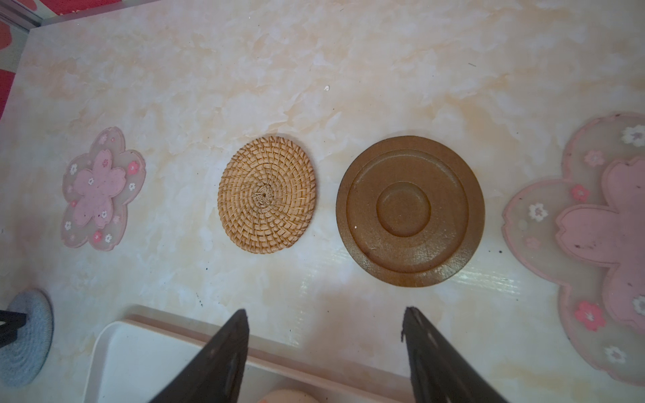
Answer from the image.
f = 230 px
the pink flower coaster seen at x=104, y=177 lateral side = Left.
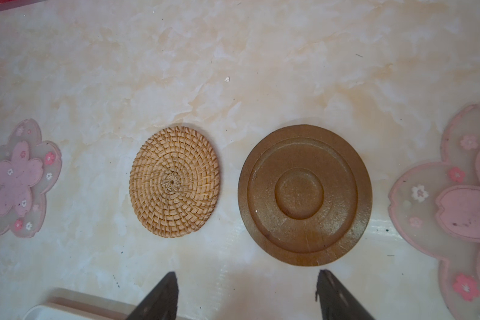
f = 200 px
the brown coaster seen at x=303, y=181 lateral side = Right.
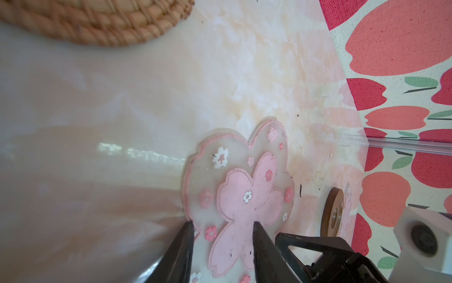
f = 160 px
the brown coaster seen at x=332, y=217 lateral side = Right.
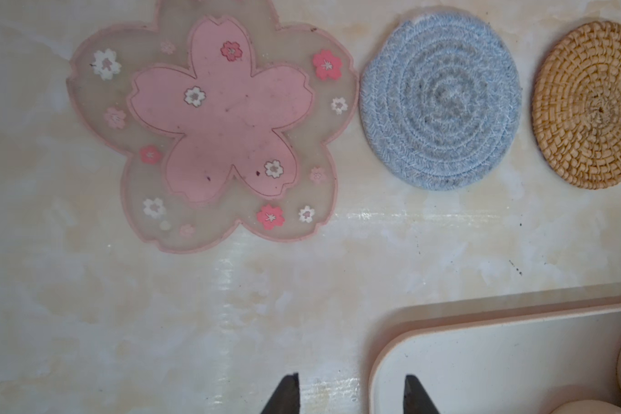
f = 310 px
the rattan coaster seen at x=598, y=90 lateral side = Right.
